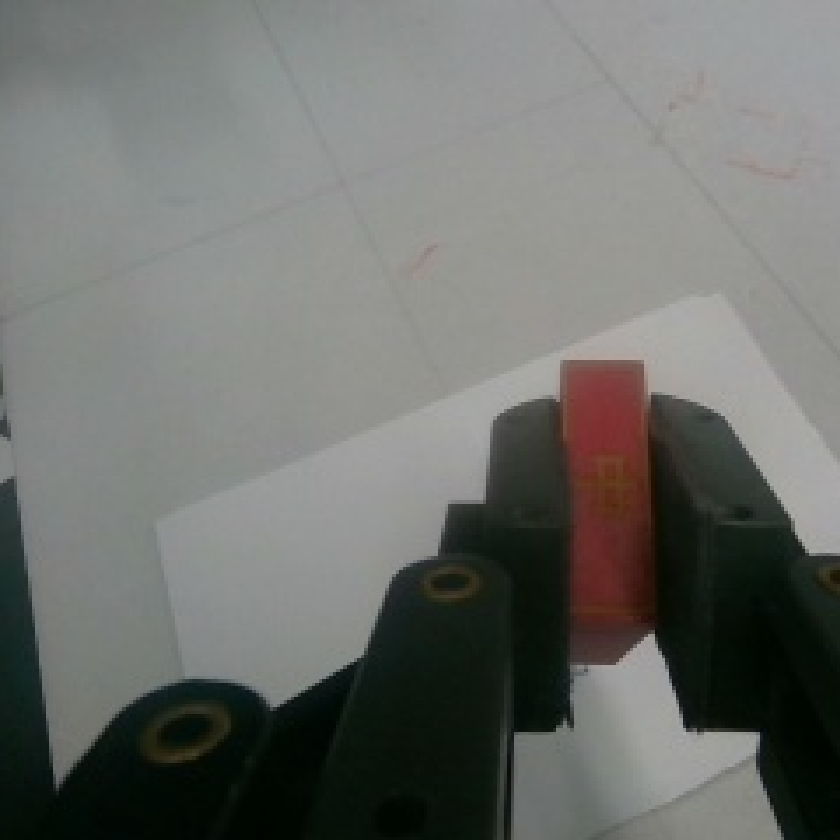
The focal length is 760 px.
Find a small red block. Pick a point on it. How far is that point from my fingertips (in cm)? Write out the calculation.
Where the fingertips would meet: at (594, 463), depth ≈ 11.2 cm
Small red block: at (607, 502), depth ≈ 9.3 cm
Ahead = object depth − fingertip depth = 9.3 − 11.2 = -1.9 cm
Right of the fingertips ≈ 0.0 cm
Down from the fingertips ≈ 0.4 cm
Total distance = √(ahead² + right² + down²) = √((-1.9)² + 0.0² + 0.4²) = 1.9 cm
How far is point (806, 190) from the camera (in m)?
0.215
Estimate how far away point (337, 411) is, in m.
0.193
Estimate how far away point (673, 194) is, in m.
0.218
